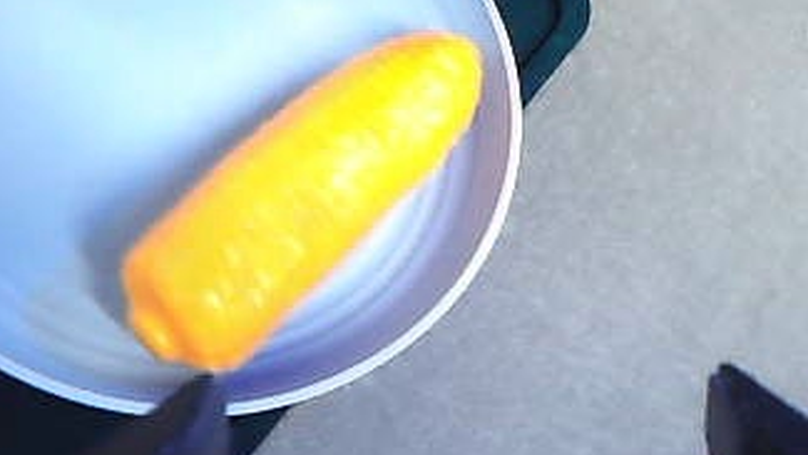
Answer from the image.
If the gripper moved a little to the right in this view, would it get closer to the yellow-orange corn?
no
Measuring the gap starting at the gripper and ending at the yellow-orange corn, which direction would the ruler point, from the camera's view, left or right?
left
